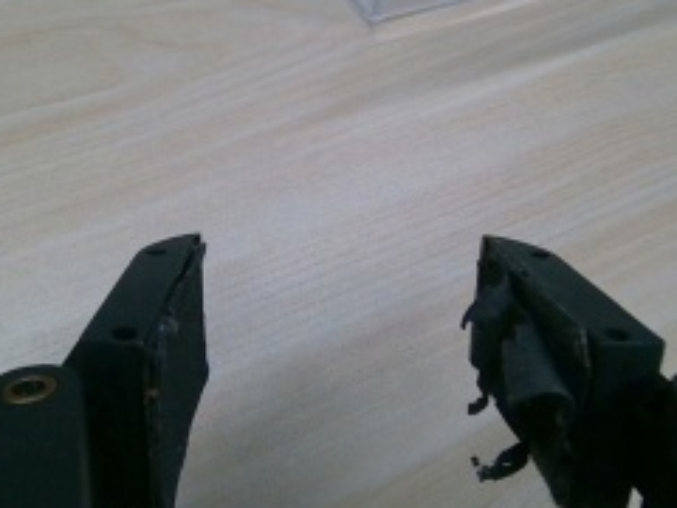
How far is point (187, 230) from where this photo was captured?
0.494ft

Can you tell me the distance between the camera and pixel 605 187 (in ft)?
0.589

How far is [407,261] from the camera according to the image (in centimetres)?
15.6

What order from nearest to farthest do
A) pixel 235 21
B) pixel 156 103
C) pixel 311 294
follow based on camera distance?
pixel 311 294 → pixel 156 103 → pixel 235 21

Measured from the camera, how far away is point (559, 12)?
0.223 meters

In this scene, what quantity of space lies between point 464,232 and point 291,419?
0.068 meters

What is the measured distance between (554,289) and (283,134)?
0.344ft

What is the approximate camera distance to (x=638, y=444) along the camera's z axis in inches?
3.00

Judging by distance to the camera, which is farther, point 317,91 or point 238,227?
point 317,91

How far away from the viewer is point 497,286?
0.100 metres

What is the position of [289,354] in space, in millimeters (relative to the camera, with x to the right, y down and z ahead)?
(-11, 23, 138)

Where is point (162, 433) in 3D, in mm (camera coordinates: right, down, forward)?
(-21, 22, 72)

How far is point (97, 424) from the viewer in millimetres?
70

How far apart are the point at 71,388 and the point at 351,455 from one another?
0.076 meters

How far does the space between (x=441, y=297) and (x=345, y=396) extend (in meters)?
0.036

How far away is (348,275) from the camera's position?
151 mm

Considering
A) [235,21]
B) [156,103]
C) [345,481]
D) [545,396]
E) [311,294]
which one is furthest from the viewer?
[235,21]

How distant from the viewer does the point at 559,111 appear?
19.4 cm

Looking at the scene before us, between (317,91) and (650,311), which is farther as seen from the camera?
(317,91)

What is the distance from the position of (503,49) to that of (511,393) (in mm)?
152

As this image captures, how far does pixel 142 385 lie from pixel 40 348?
0.242 feet

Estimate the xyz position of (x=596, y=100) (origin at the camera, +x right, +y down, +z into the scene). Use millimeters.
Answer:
(81, -49, 200)

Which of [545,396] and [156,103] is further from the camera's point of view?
[156,103]
